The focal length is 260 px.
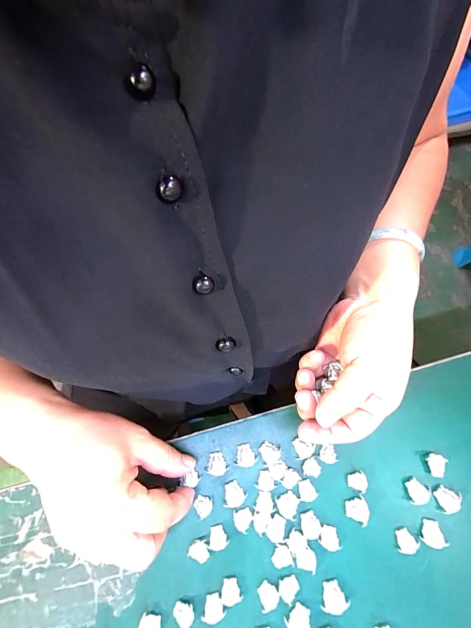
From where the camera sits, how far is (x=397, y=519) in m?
0.21

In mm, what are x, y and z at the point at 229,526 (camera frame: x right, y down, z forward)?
(-5, 166, 206)

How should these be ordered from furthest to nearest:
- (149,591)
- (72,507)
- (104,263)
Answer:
(149,591) > (72,507) > (104,263)

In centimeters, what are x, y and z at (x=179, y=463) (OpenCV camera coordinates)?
(-4.4, 11.7, 20.5)

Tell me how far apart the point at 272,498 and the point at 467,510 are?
6.05 inches

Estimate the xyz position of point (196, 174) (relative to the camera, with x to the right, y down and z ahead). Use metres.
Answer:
(-0.016, -0.059, 0.111)

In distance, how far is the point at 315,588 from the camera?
0.636ft

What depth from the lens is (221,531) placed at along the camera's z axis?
0.670 feet

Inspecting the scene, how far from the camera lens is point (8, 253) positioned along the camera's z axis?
0.392 feet

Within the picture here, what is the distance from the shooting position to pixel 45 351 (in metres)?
0.15

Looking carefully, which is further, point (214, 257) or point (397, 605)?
point (397, 605)

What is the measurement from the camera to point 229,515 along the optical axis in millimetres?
210

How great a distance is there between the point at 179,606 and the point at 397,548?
0.549 feet

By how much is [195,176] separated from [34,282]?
0.09 metres

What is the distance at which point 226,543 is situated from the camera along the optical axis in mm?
200

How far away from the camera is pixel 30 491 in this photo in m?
0.22

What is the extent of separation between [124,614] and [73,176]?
0.938 ft

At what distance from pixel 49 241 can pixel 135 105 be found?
0.07 m

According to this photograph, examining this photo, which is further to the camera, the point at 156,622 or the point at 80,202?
the point at 156,622

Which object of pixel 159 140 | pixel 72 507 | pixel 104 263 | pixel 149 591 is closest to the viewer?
pixel 159 140

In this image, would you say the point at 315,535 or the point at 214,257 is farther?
the point at 315,535

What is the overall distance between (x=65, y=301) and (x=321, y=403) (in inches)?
6.71

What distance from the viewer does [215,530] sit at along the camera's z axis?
205 mm
